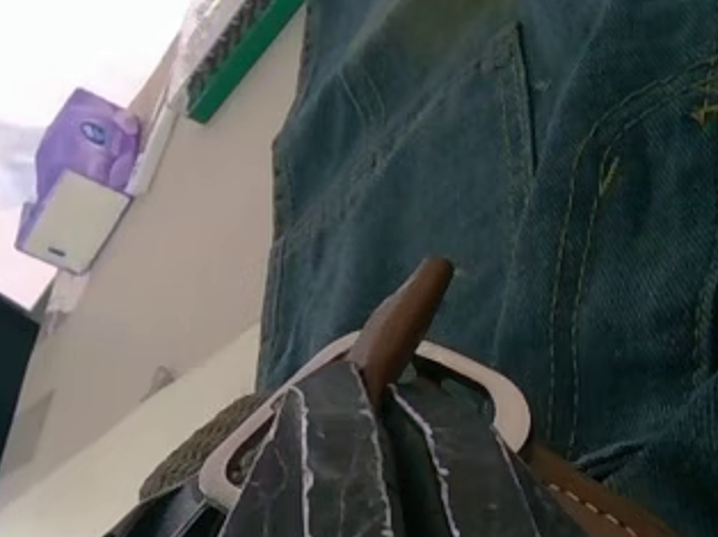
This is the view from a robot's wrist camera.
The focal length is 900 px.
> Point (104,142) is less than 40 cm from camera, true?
No
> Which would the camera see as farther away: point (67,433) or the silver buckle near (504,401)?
In this photo, of point (67,433) and the silver buckle near (504,401), the more distant one is point (67,433).
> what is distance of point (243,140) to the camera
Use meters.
The depth of point (243,140) is 0.517 m.
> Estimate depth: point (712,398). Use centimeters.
Point (712,398) has a depth from the camera of 15.8 cm.
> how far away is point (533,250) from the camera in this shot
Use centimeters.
Looking through the camera, point (533,250) is about 21.9 cm away.
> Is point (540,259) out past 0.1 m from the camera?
Yes
